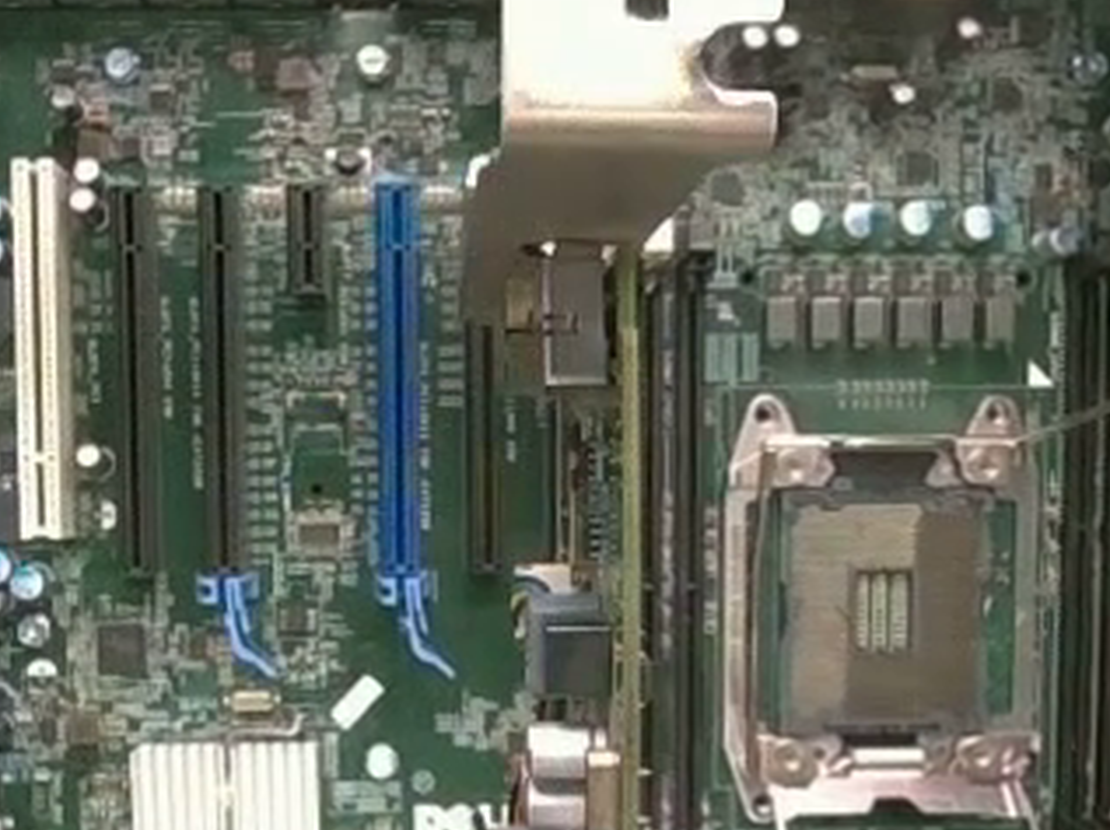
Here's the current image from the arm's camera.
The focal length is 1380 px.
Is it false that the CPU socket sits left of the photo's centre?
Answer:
Yes.
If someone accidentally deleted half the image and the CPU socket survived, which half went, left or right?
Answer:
Left.
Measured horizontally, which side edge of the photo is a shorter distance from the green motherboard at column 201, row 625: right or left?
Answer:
Left.
